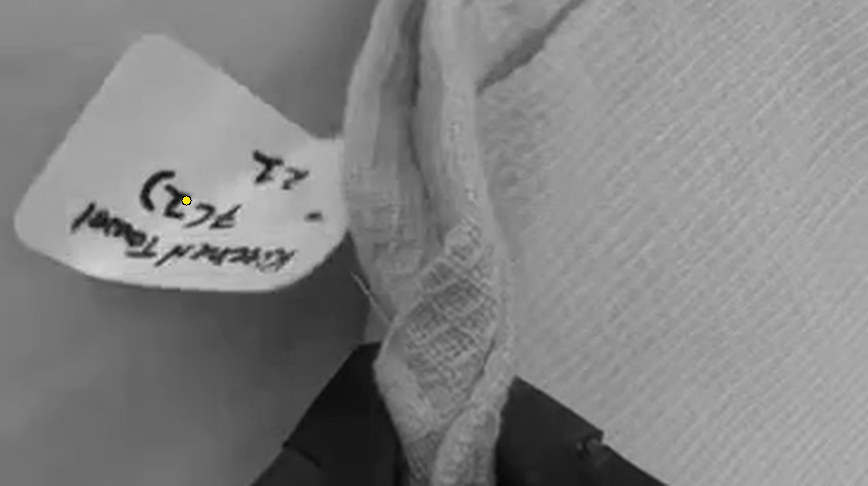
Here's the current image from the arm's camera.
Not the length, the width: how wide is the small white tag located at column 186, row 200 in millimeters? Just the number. 40
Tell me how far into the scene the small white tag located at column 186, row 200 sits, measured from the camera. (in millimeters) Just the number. 112
